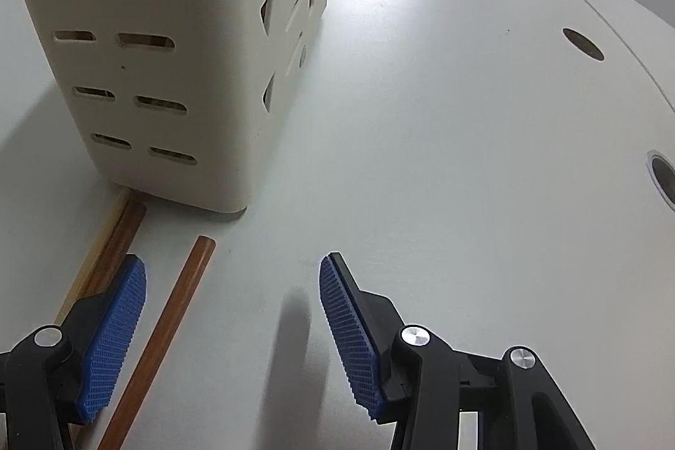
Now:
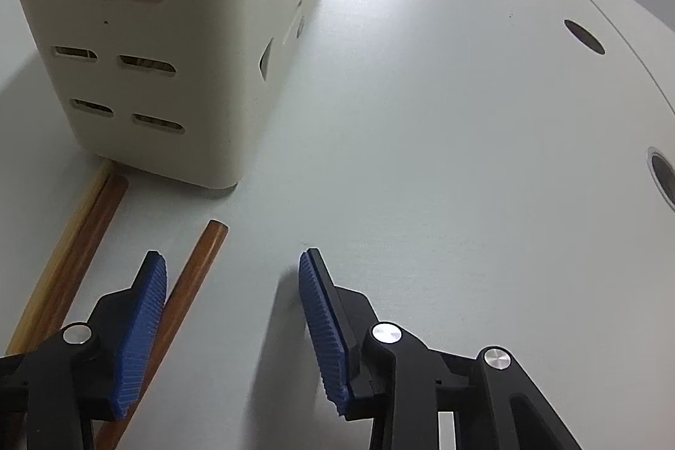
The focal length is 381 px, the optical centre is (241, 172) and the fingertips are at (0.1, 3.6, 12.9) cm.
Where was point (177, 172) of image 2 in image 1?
[191, 198]
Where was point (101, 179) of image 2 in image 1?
[121, 206]
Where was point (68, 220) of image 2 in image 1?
[91, 245]
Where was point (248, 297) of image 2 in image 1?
[258, 310]
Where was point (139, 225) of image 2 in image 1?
[157, 248]
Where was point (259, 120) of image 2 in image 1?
[265, 148]
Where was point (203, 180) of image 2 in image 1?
[214, 205]
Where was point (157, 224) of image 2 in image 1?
[173, 246]
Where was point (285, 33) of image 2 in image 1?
[288, 65]
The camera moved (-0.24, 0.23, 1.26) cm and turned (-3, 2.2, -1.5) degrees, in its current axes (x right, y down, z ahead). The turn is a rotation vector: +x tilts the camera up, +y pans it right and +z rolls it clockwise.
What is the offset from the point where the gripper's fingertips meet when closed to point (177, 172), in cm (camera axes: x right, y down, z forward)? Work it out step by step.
Match in image 1: (191, 198)
Lens distortion: small
Corrected for the turn = (191, 198) rotated by (3, -2.2, 1.5) degrees = (176, 177)
Disparity in y = 177 - 172 = 5 px, too small to triangulate
Depth ≈ 14.0 cm
Right of the camera = (x - centre x) * depth / focal length = (177 - 241) * 14.0 / 381 = -2.4 cm
Down from the camera = (y - centre y) * depth / focal length = (172 - 172) * 14.0 / 381 = 0.0 cm
From the fingertips = (right, down, depth) - fingertips = (-2.4, 0.0, 14.0) - (0.1, 3.6, 12.9) = (-2.5, -3.6, 1.1) cm
Is that point where the fingertips would close? no
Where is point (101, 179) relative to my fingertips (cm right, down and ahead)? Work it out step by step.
Match in image 1: (121, 206)
Lens distortion: small
Corrected for the turn = (121, 206) rotated by (3, -2.2, 1.5) degrees = (105, 183)
Disparity in x = 105 - 101 = 4 px, too small to triangulate
Depth ≈ 15.0 cm
Right of the camera ≈ -5.8 cm
Down from the camera ≈ 0.3 cm
From the fingertips = (right, down, depth) - fingertips = (-5.8, 0.3, 15.0) - (0.1, 3.6, 12.9) = (-5.9, -3.3, 2.1) cm
Is that point where the fingertips would close? no
